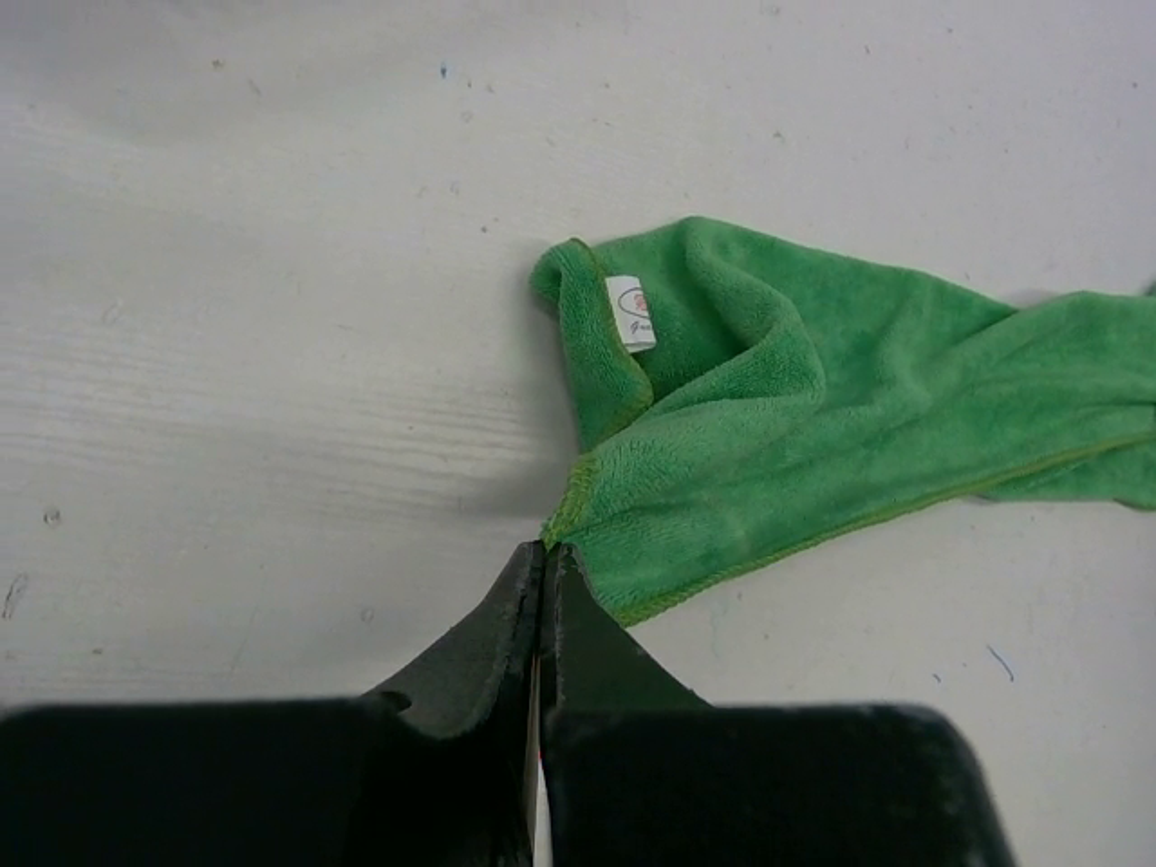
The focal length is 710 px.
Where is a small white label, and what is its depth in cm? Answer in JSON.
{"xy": [627, 302], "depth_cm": 26.1}
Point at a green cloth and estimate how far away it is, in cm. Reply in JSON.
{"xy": [820, 396], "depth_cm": 26.3}
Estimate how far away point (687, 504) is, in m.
0.254
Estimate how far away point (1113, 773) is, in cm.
36.2
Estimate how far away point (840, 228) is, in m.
0.337
